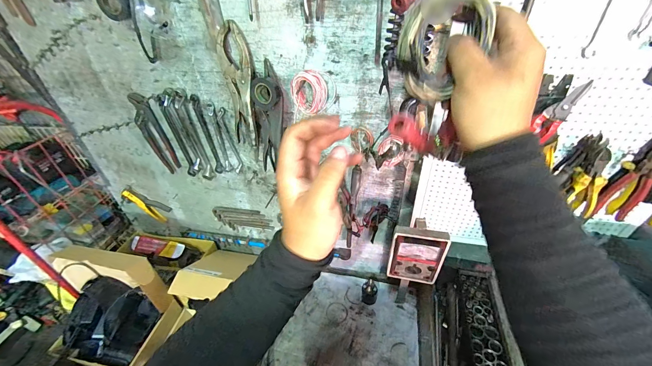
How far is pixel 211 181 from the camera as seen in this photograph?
0.841 metres

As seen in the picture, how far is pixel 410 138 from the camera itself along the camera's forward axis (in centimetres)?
25.8

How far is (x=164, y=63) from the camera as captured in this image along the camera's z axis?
628mm

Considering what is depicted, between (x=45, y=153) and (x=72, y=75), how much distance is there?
320 millimetres

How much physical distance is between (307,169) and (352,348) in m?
0.772

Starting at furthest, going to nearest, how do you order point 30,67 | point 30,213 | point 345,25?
point 30,213, point 30,67, point 345,25

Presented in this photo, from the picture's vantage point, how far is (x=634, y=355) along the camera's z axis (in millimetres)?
170

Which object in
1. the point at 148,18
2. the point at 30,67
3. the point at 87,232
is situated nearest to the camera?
the point at 148,18

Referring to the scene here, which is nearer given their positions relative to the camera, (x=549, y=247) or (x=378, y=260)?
(x=549, y=247)

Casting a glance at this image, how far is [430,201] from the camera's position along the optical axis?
0.724m

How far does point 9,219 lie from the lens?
2.609 ft

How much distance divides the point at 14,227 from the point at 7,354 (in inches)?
46.62

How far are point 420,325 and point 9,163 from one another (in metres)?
1.333

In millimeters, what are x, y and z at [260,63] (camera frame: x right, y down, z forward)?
(-139, -252, 578)

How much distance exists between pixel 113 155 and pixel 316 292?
806 mm

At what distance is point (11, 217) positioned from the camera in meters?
0.800

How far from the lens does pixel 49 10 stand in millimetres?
606

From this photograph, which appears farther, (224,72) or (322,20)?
(224,72)

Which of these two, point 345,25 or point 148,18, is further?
point 148,18

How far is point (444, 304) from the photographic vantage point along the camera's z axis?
2.805 ft

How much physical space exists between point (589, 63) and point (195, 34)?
0.733 metres

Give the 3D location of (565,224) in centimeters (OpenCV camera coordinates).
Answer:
(17.0, 2.9, 19.5)

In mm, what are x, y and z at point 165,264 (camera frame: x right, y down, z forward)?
(-602, 306, 1028)
